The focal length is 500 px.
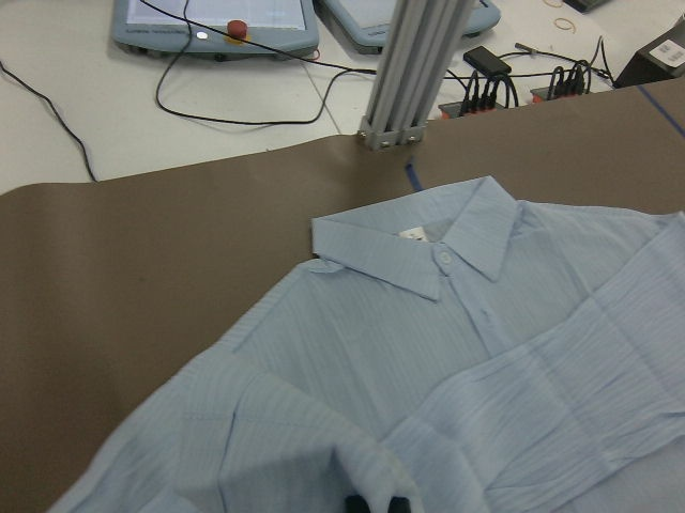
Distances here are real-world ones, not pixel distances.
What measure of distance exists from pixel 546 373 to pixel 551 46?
2.369 ft

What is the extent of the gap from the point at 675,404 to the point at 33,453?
1.646 feet

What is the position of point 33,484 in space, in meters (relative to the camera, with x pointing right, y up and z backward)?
(-0.200, -0.146, -0.321)

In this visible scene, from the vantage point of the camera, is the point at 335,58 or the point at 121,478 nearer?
the point at 121,478

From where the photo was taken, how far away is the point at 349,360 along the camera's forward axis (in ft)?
1.322

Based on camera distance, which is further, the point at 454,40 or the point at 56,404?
the point at 454,40

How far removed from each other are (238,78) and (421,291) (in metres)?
0.461

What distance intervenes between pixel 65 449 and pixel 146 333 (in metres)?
0.094

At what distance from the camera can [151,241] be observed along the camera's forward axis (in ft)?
1.424

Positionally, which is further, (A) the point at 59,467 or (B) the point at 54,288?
(B) the point at 54,288

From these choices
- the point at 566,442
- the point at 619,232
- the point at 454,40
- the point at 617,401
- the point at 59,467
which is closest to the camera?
the point at 59,467

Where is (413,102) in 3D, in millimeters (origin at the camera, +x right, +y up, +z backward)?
(71, 158, -499)

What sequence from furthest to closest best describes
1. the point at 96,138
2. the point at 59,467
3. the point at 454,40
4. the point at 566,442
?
the point at 96,138, the point at 454,40, the point at 566,442, the point at 59,467

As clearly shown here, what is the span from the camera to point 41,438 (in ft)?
1.103

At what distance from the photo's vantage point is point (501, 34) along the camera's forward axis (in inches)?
35.60

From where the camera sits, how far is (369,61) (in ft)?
2.621

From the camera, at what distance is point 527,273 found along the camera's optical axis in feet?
1.583

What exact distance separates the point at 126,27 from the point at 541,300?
66.0 centimetres

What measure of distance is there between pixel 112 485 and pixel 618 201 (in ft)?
1.837

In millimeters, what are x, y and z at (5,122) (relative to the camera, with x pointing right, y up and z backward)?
(-417, 170, -612)

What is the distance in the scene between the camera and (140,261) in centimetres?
42.1

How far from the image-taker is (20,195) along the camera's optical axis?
430mm

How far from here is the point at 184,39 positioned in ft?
2.319
